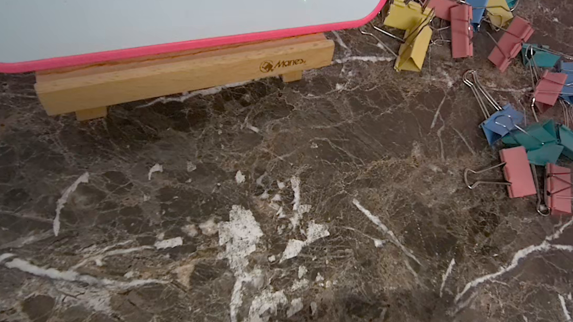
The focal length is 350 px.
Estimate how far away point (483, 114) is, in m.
0.40
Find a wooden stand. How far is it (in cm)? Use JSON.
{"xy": [83, 90], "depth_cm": 20.1}
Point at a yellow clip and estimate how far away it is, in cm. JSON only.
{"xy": [414, 49], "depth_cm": 34.9}
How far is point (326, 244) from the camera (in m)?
0.29
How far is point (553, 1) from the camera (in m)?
0.50
